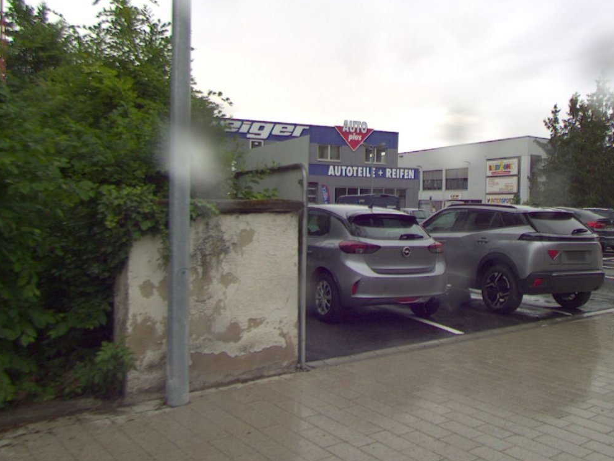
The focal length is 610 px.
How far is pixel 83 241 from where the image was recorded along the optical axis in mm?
5043

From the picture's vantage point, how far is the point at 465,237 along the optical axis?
30.7 ft

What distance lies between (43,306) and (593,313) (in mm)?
7507

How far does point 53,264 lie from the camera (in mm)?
5056

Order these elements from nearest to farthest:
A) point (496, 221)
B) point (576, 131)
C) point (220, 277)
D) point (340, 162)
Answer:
1. point (220, 277)
2. point (496, 221)
3. point (340, 162)
4. point (576, 131)

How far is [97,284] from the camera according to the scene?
4.74m

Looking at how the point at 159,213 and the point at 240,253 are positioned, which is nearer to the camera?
the point at 159,213

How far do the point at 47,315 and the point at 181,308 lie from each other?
3.91 ft

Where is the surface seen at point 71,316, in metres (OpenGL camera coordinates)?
(-1.66, -0.59, -4.50)

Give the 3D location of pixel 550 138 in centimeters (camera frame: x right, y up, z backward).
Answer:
(2648, 959, -6488)

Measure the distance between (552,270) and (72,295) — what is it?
6.13 m

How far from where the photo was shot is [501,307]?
8.65 meters

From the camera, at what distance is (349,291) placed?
7.33 metres

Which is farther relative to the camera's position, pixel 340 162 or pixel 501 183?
pixel 501 183

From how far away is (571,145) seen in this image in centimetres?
5750

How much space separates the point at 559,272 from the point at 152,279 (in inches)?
231

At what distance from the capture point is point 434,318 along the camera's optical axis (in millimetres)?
7990

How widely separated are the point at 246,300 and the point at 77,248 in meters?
1.41

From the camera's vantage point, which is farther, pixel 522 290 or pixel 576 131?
pixel 576 131

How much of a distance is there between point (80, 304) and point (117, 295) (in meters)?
0.27

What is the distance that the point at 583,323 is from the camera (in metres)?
8.02

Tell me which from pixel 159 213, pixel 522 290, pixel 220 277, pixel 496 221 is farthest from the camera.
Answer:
pixel 496 221

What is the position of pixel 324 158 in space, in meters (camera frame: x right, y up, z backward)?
(1.77, 6.49, -57.37)
